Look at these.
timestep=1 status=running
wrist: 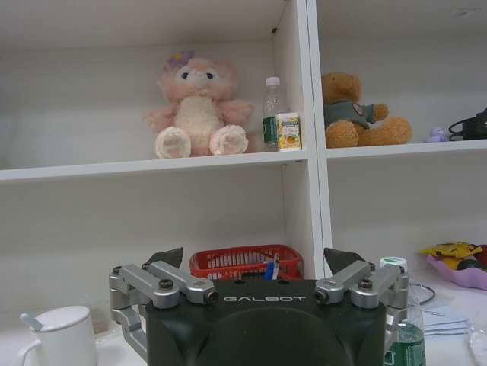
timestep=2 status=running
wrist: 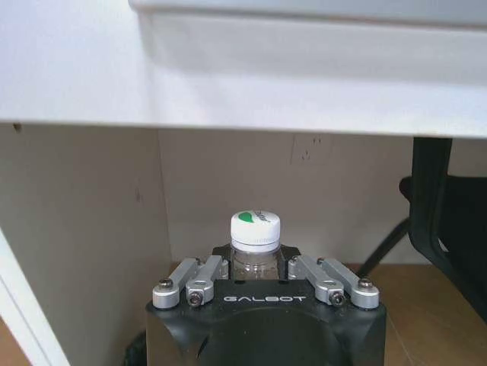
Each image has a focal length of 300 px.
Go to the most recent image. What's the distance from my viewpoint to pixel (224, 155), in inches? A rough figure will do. 28 in
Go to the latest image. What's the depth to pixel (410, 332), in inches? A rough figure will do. 30 in
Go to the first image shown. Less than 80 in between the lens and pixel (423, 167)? yes
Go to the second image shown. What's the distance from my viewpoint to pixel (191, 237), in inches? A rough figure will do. 32 in
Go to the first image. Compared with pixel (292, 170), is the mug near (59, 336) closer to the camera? yes
